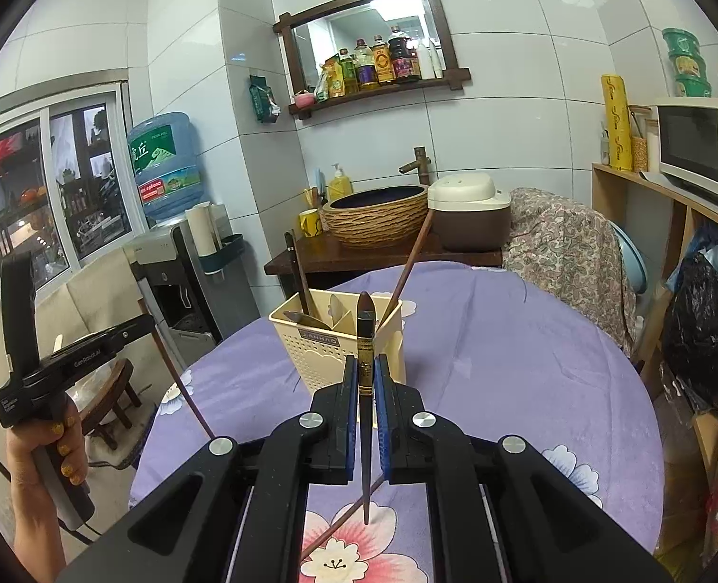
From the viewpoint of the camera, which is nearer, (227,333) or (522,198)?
(522,198)

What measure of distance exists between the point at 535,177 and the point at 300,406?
3.806 feet

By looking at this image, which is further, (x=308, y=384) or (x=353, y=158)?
(x=353, y=158)

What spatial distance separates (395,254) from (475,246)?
0.761 ft

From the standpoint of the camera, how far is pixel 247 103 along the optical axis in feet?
2.821

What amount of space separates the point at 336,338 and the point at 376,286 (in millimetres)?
374

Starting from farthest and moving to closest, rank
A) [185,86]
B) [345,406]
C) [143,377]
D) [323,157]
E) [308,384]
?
[323,157] > [143,377] > [185,86] > [308,384] > [345,406]

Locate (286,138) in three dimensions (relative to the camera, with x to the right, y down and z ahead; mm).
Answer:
(-315, -656, 1102)

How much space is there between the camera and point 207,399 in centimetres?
42.9

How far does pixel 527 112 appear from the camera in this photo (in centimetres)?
83.8

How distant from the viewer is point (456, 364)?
0.401 metres

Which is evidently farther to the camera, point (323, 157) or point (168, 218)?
point (323, 157)

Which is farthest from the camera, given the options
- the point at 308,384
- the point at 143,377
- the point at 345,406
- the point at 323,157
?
the point at 323,157

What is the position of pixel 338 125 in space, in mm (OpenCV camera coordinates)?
(-92, -712, 1112)

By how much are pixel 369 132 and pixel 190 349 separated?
1.176m

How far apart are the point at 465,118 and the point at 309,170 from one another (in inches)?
28.63

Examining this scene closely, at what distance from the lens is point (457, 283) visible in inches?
23.21

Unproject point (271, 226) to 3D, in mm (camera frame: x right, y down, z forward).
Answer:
(-333, -244, 1053)

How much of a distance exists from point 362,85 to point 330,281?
2.609 ft

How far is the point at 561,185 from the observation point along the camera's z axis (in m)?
0.930

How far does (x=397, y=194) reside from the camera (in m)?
1.073

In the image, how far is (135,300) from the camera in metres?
0.924

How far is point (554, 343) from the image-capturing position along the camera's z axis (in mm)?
373
